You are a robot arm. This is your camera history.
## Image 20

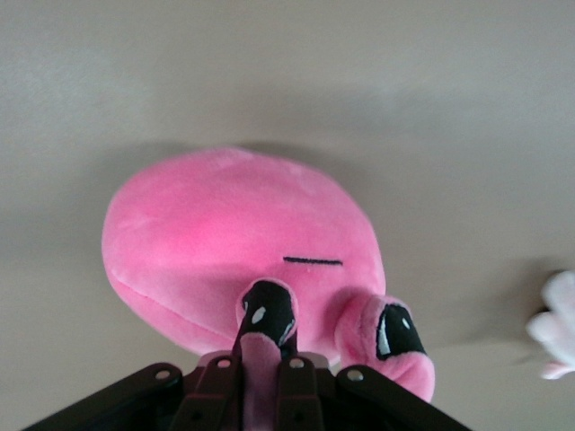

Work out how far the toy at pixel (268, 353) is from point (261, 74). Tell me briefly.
Approximately 9.2 inches.
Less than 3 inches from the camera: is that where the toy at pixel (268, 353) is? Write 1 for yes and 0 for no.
0
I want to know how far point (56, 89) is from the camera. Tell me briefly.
10.2 inches or so.
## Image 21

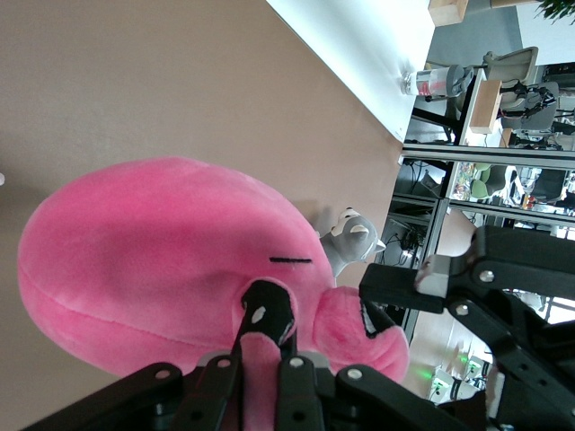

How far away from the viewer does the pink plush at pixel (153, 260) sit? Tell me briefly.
Around 7.0 inches.
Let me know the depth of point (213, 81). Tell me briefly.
Approximately 23.4 inches.
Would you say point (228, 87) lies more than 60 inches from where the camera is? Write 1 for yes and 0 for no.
0
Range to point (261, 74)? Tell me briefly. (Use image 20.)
It's about 11.3 inches away.
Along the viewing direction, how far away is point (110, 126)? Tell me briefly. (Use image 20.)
Somewhere near 10.8 inches.
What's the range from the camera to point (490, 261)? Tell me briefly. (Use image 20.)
The camera is 15.8 inches from point (490, 261).
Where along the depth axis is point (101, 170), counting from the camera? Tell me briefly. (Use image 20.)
11.1 inches from the camera.
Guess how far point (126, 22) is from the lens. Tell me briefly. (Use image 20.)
Around 10.0 inches.
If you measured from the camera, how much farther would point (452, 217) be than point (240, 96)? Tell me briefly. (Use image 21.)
That's about 42.5 inches.
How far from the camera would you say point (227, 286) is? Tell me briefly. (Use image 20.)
Approximately 7.1 inches.
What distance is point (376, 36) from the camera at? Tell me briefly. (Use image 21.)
Its depth is about 37.6 inches.
